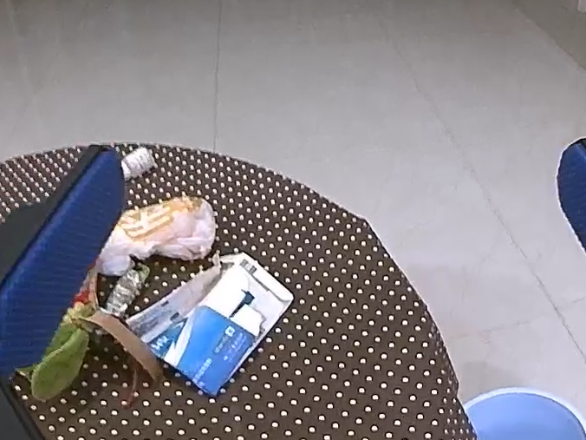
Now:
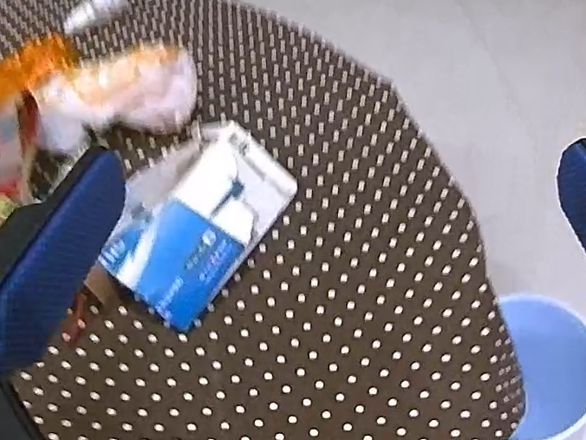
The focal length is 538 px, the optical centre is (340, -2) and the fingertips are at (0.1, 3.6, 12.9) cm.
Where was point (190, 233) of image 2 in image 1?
[216, 328]
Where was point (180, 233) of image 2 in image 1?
[208, 328]
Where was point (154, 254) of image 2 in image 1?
[190, 343]
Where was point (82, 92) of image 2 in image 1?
[128, 231]
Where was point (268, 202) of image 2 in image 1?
[271, 308]
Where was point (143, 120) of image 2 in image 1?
[176, 251]
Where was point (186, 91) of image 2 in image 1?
[207, 231]
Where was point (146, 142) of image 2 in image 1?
[179, 268]
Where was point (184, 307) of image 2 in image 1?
[212, 379]
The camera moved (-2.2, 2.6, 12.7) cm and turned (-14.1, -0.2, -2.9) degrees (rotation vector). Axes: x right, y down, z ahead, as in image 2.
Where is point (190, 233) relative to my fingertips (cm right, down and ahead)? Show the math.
In image 1: (216, 328)
Lens distortion: too large to triangulate
Depth ≈ 26.1 cm
Right of the camera ≈ -8.0 cm
Down from the camera ≈ 12.7 cm
From the fingertips = (right, down, depth) − fingertips = (-8.0, 12.7, 26.1) − (0.1, 3.6, 12.9) = (-8.1, 9.1, 13.2) cm
Between the fingers? no
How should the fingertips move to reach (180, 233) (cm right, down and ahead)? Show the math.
In image 1: (208, 328)
Lens distortion: too large to triangulate
Depth ≈ 25.9 cm
Right of the camera ≈ -8.5 cm
Down from the camera ≈ 12.6 cm
From the fingertips = (right, down, depth) − fingertips = (-8.5, 12.6, 25.9) − (0.1, 3.6, 12.9) = (-8.6, 9.0, 13.0) cm
Between the fingers? no
